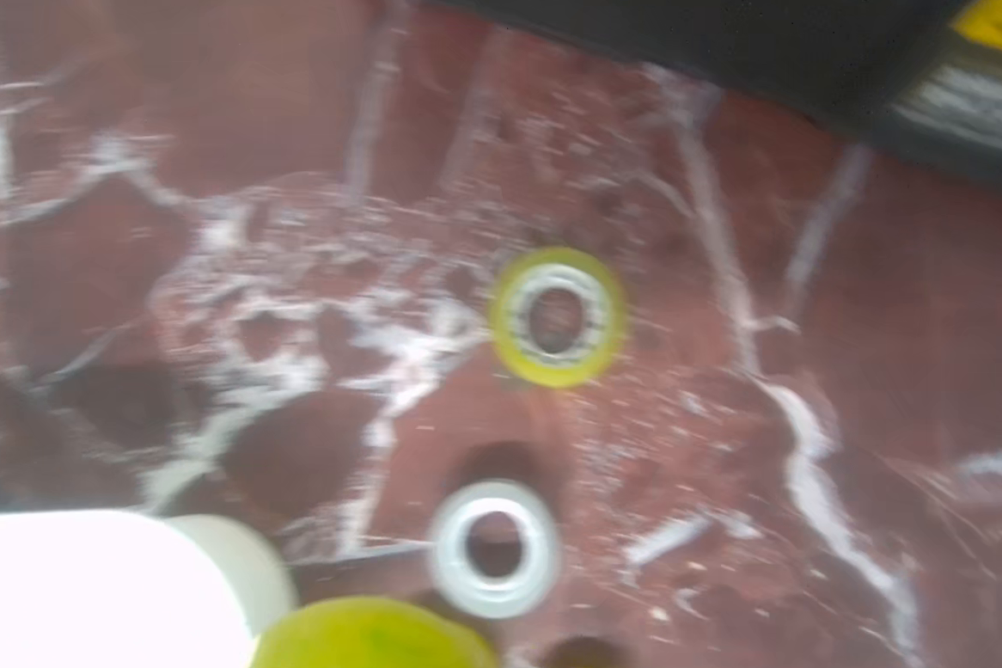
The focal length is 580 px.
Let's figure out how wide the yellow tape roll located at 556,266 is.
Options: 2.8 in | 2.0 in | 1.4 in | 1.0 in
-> 2.0 in
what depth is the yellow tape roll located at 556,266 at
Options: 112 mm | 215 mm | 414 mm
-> 215 mm
